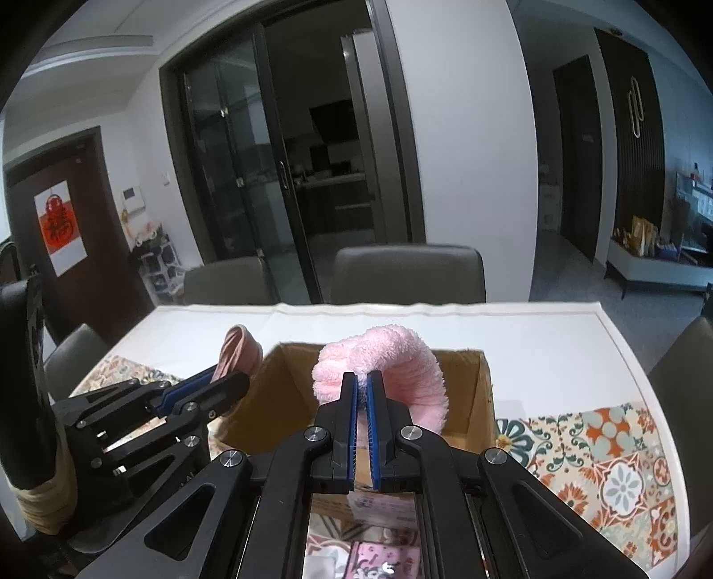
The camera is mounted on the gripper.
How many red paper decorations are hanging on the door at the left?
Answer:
Just one.
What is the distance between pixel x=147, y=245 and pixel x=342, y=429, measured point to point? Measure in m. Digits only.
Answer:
2.219
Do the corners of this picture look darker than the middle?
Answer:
Yes, the corners fade to black, as often happens with a wide-angle lens.
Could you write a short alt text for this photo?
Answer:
A robot gripper holds a fluffy pink item over an open cardboard box on a dining table in a home.
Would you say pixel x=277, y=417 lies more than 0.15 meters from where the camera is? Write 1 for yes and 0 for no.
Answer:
1
